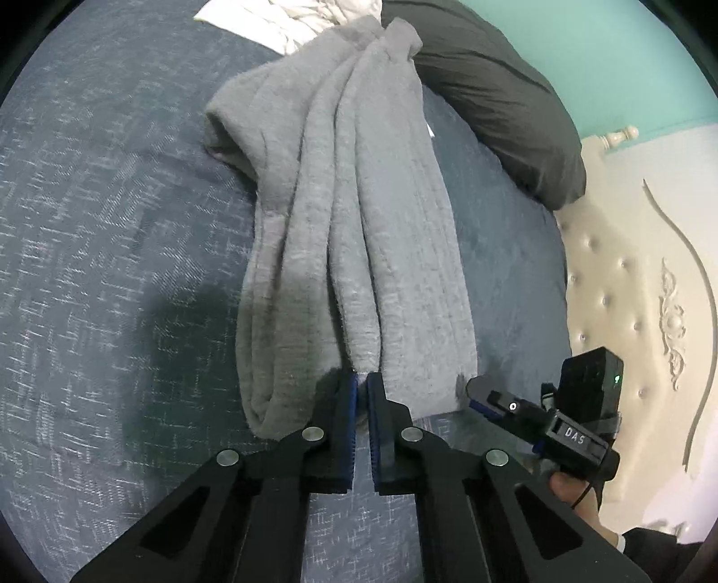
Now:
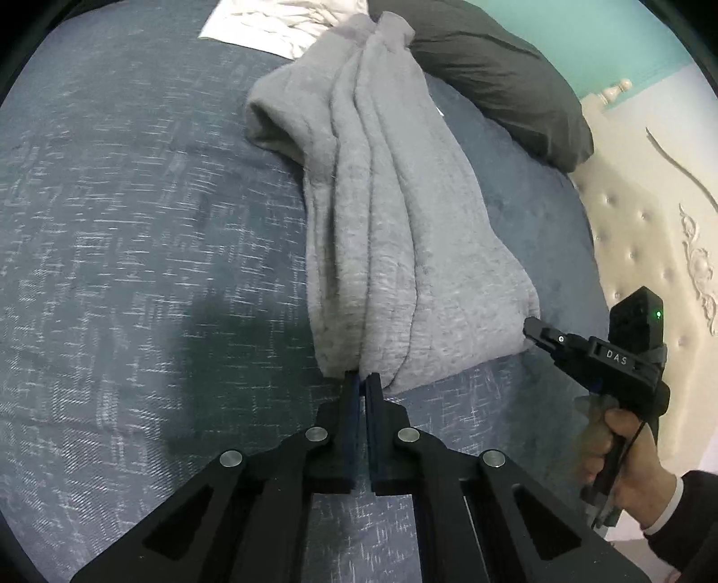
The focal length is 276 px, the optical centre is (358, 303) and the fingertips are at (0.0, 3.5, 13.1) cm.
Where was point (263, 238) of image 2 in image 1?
[199, 268]
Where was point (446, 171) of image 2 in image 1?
[421, 205]
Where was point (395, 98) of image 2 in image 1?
[380, 114]
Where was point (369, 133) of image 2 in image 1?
[340, 159]
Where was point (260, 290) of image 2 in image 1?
[190, 325]
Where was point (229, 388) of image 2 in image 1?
[154, 424]
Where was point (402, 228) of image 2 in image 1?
[358, 272]
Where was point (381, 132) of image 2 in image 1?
[354, 157]
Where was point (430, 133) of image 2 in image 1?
[412, 159]
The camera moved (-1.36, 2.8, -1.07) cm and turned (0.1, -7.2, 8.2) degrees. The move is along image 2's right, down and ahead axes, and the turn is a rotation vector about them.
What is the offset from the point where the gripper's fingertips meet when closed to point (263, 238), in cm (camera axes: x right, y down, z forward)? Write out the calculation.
Same point in image 1: (199, 268)
Lens distortion: significant, but it mostly cancels in the depth
Without the rotation = (199, 268) rotated by (-0.1, 7.2, -8.2) degrees = (239, 290)
Parallax in y = 290 - 238 = 52 px
Pixels from centre = 290 - 303 = -13 px
Depth = (focal length * move down - pixels from centre * move ahead) / parallax = (276 * 2.8 - (-13) * (-1.07)) / 52 = (772.8 - 13.91) / 52 = 758.89 / 52 = 14.6 cm
Right of the camera ~ -5.4 cm
Down from the camera ~ -3.7 cm
From the fingertips = (right, down, depth) - fingertips = (-5.4, -3.7, 14.6) - (0.0, 3.5, 13.1) = (-5.4, -7.2, 1.5) cm
Is that point where the fingertips would close? no
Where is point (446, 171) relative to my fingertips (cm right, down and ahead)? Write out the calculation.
Same point in image 1: (421, 205)
Lens distortion: too large to triangulate
Depth by eye ~ 20.5 cm
Right of the camera ~ 7.5 cm
Down from the camera ~ -11.2 cm
From the fingertips = (right, down, depth) - fingertips = (7.5, -11.2, 20.5) - (0.0, 3.5, 13.1) = (7.5, -14.7, 7.4) cm
Is that point where the fingertips would close? no
